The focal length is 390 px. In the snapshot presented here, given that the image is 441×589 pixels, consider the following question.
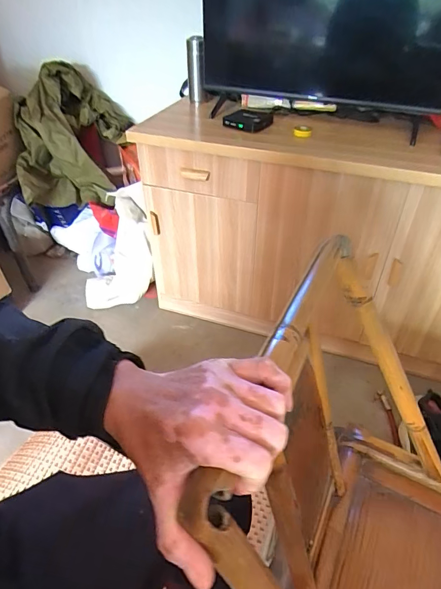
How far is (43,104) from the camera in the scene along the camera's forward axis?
1.546 m

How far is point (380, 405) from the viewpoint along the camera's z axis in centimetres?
129.7

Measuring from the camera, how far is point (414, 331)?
48.95 inches

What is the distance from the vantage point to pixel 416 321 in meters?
1.218

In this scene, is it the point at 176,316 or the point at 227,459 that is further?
the point at 176,316

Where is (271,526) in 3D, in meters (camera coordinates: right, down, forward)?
(0.062, 0.278, 0.465)

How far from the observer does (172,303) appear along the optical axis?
5.311 ft

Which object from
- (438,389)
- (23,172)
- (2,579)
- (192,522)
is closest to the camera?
(192,522)

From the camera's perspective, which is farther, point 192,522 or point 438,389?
point 438,389

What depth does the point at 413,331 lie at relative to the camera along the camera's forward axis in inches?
48.98

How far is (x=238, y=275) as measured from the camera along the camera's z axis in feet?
4.611

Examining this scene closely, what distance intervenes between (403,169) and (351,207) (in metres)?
0.165

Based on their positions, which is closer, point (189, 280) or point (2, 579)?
point (2, 579)

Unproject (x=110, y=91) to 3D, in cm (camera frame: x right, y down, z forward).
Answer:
(-53.0, -97.9, 187.6)

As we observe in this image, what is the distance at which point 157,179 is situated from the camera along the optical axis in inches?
49.35

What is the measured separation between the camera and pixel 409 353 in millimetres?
1306

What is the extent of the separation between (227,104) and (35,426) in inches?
51.39

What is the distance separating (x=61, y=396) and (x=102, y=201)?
1.553m

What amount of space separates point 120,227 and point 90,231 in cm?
24.7

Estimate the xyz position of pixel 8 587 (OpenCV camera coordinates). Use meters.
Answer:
(-0.207, 0.286, 0.379)

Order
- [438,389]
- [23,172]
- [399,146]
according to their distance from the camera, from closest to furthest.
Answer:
[399,146]
[438,389]
[23,172]

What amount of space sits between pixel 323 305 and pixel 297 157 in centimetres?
46.4

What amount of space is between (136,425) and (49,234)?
1775mm
